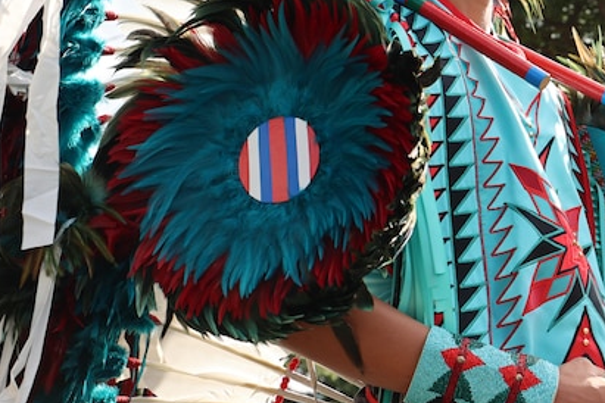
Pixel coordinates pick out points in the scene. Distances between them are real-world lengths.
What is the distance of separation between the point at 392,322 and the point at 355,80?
34cm

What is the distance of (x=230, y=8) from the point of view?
66.1 inches

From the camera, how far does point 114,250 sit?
1.78 metres

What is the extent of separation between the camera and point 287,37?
1.65 m

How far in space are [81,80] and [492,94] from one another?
665mm

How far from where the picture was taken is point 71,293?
1821 millimetres

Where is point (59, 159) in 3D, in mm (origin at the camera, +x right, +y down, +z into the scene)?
(-358, -64, 1774)

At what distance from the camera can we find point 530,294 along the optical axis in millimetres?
1748

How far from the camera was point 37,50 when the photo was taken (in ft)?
6.10

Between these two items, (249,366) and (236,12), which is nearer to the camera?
(236,12)

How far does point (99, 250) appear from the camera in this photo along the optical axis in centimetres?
175

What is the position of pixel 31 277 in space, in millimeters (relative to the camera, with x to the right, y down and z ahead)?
(-398, 110, 1788)

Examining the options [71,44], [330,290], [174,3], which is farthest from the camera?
[174,3]

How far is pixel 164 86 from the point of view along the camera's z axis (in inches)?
66.6

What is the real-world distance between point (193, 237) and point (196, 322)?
0.12 m

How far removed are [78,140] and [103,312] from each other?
269mm

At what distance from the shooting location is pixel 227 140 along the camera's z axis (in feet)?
5.35

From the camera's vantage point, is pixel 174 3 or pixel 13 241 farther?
pixel 174 3

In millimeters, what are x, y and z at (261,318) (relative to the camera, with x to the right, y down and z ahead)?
(-53, 153, 1552)

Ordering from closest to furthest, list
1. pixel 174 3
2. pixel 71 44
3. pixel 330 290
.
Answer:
pixel 330 290 < pixel 71 44 < pixel 174 3

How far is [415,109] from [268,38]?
0.24 meters

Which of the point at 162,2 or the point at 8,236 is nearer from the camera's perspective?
the point at 8,236

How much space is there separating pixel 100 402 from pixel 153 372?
47 centimetres
